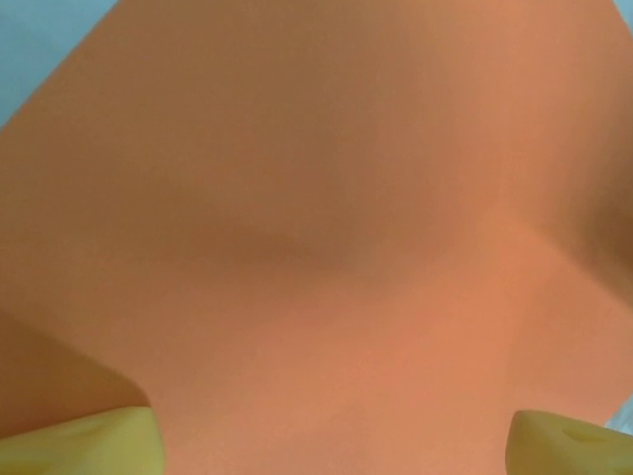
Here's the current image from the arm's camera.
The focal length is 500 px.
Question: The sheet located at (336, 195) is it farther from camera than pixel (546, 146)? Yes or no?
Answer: No.

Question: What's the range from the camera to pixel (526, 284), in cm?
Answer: 14.7

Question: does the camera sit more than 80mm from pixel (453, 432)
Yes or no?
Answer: Yes.

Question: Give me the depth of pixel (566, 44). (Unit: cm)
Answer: 13.6

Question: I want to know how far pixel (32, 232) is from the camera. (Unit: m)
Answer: 0.078

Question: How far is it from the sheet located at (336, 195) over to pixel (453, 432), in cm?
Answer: 8.3

